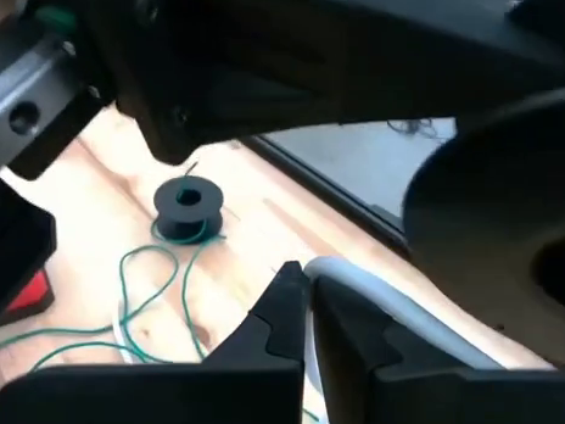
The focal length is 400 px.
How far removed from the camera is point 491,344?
1.168ft

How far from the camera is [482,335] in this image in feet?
1.19

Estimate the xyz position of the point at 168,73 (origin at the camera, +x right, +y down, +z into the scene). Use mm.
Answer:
(-23, -28, 79)

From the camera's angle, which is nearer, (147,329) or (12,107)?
(12,107)

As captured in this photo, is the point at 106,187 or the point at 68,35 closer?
the point at 68,35

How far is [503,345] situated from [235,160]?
1.187ft

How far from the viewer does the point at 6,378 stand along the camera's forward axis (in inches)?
10.34

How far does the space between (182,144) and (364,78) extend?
4.5 centimetres

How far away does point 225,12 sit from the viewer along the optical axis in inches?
2.91

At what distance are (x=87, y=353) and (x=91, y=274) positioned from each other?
0.255ft

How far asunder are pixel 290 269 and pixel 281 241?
313mm

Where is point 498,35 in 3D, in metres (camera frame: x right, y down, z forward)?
(0.035, -0.029, 0.065)

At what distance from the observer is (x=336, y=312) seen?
0.255 ft

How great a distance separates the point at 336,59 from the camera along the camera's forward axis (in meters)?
0.07

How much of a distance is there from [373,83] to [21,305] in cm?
32.0

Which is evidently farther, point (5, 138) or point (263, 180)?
point (263, 180)

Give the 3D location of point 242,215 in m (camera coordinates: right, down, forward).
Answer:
(-0.044, 0.003, 0.437)

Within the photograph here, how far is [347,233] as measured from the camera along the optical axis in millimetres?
443

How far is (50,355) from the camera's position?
11.02 inches

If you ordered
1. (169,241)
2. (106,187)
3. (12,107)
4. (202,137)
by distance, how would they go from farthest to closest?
(106,187) > (169,241) > (202,137) > (12,107)

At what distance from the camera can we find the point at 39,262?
83 mm

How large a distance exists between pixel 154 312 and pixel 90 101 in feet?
0.88

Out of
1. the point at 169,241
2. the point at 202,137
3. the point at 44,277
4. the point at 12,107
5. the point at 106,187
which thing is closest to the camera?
the point at 12,107
